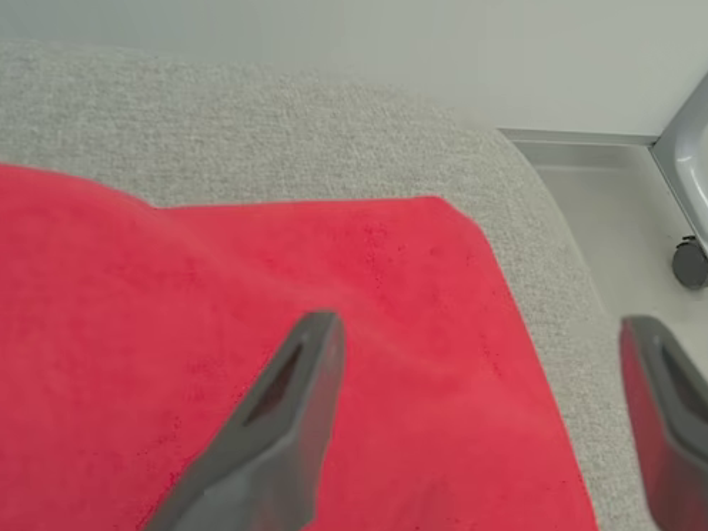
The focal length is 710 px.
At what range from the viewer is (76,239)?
14.7 centimetres

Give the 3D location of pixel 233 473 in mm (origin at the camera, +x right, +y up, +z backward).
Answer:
(-13, -23, -80)

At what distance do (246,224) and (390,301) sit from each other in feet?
0.126

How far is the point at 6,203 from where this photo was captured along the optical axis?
0.477 ft

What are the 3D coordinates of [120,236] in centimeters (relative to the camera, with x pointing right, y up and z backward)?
(-4.6, 0.6, -15.0)

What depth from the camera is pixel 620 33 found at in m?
0.664

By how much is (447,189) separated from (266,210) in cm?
12.4

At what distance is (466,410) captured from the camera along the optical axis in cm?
15.8

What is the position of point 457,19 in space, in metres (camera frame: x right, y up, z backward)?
(0.091, 0.216, -0.615)

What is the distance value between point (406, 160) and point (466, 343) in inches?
5.17

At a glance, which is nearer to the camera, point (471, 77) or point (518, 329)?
point (518, 329)

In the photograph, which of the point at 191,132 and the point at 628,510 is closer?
the point at 628,510

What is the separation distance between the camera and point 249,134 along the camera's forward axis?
27.2cm

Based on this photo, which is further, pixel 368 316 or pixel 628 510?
pixel 628 510

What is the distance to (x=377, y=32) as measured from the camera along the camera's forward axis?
614 millimetres

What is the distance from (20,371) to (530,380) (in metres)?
0.111

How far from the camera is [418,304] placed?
0.575 feet

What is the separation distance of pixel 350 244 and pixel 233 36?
18.17 inches

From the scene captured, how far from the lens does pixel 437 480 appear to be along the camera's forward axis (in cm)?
14.5

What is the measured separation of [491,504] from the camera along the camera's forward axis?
0.148 m

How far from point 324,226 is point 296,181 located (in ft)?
0.282

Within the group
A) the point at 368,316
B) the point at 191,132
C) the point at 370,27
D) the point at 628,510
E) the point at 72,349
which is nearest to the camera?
the point at 72,349

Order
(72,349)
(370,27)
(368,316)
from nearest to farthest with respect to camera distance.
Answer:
(72,349) < (368,316) < (370,27)
